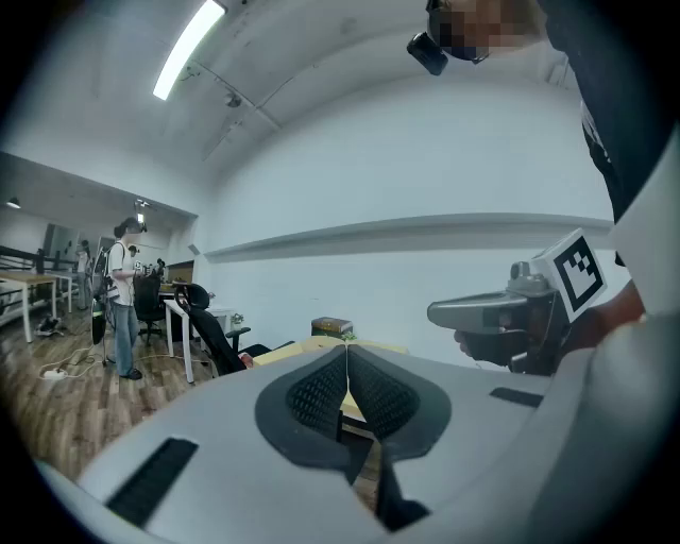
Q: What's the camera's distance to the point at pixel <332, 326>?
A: 0.95m
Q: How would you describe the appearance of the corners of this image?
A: The corners are dark, as is typical of a wide-angle fisheye lens.
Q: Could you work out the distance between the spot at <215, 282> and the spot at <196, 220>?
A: 1.10m
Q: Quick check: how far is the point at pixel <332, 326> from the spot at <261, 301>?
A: 0.90m
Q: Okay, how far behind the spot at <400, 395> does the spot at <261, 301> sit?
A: 1.42m
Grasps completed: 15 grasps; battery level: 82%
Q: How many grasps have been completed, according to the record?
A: 15 grasps
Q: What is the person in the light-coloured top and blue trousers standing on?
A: The person is standing on a wood-patterned floor.
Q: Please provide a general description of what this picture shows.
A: The picture shows a wide-angle view past dark gripper jaws into a white-walled room with desks, office chairs and people, including one at the right beside a handheld device bearing a black-and-white square marker.
